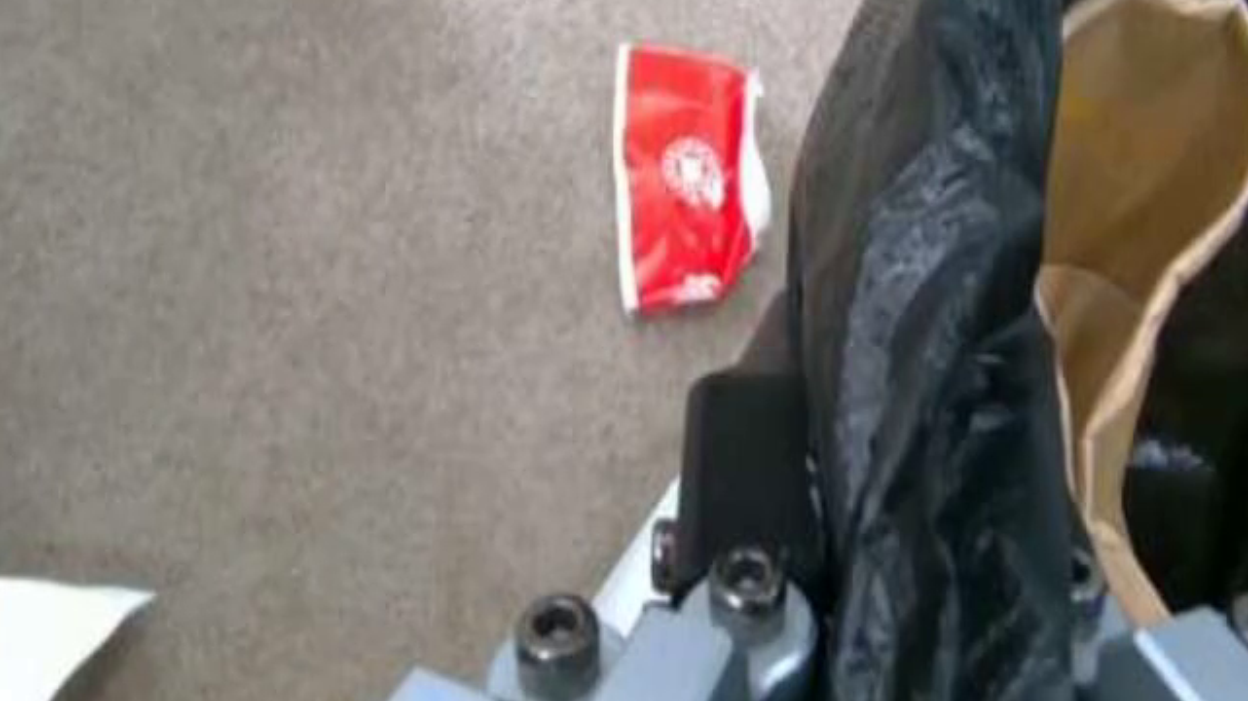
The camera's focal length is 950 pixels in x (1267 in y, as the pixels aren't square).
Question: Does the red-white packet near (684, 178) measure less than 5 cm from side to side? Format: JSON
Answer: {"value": false}

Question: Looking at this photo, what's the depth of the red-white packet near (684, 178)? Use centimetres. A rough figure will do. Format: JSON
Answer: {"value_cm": 61}

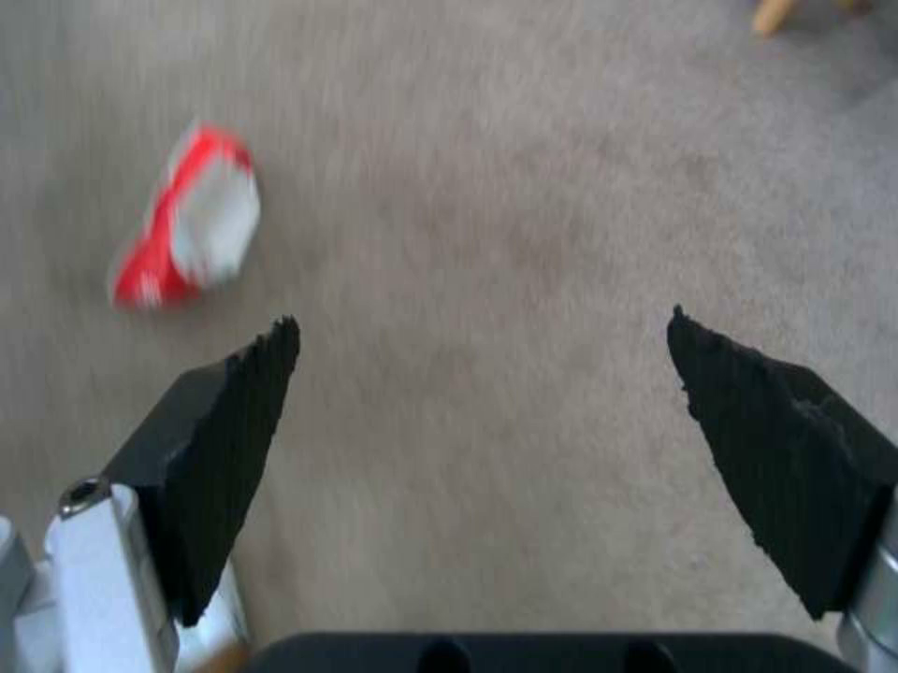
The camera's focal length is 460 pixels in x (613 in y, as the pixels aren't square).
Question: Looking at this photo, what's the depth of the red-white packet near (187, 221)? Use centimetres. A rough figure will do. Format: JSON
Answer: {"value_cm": 42}

